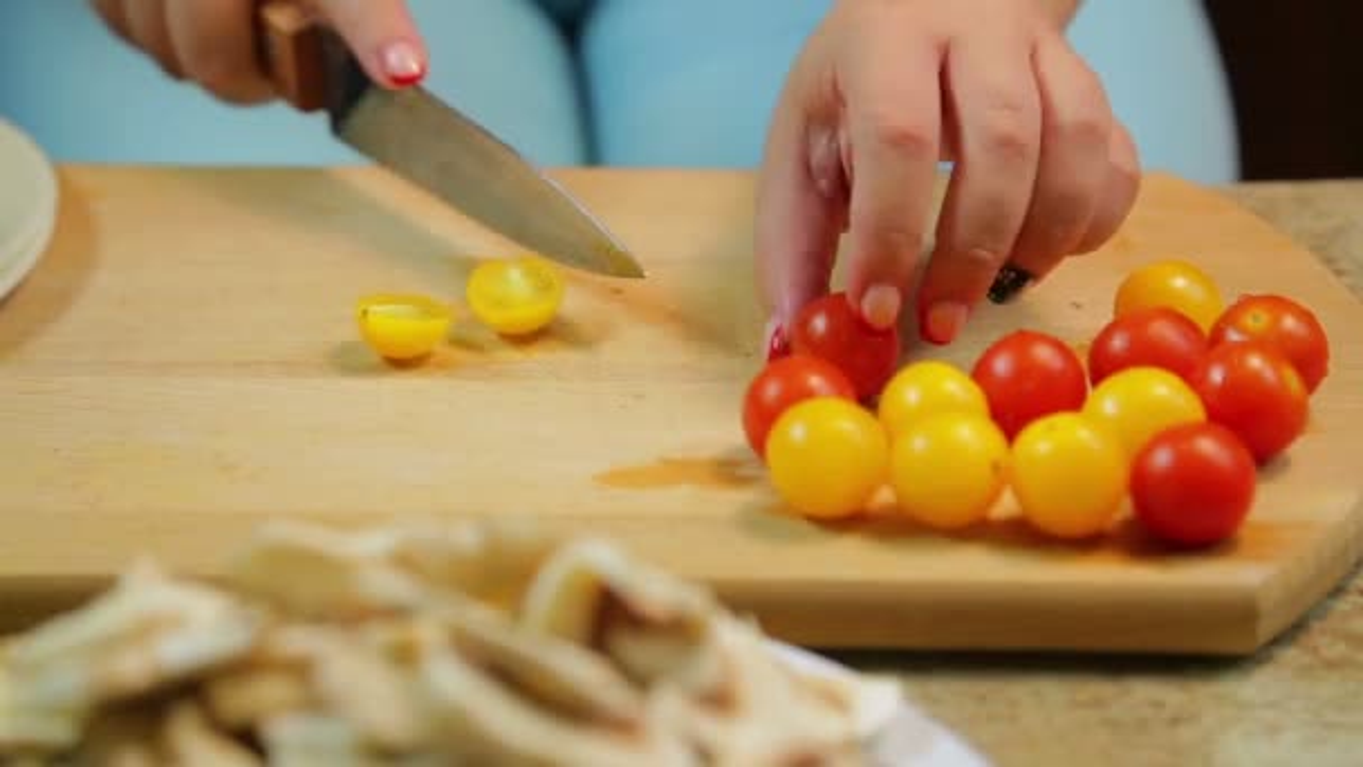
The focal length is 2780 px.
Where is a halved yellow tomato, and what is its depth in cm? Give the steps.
Pixel: (514, 294)
Opposite edges: (467, 297), (561, 292)
Span in pixels = sqrt((561 - 467)^2 + (297 - 292)^2) = 94 px
Physical span: about 2.4 cm
Distance from the camera = focal length * physical span / span in pixels = 2780 * 2.4 / 94 = 71.0 cm
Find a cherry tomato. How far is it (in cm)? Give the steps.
Pixel: (1193, 485)
Opposite edges: (1137, 519), (1247, 451)
Span in pixels = sqrt((1247 - 1137)^2 + (519 - 451)^2) = 129 px
Physical span: about 2.7 cm
Distance from the camera = focal length * physical span / span in pixels = 2780 * 2.7 / 129 = 58.2 cm
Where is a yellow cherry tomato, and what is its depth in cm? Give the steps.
Pixel: (1142, 404)
Opposite edges: (1083, 409), (1200, 400)
Span in pixels = sqrt((1200 - 1083)^2 + (409 - 400)^2) = 117 px
Physical span: about 2.6 cm
Distance from the camera = focal length * physical span / span in pixels = 2780 * 2.6 / 117 = 61.8 cm
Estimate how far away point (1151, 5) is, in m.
0.921
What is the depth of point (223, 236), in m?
0.768
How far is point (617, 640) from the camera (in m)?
0.476
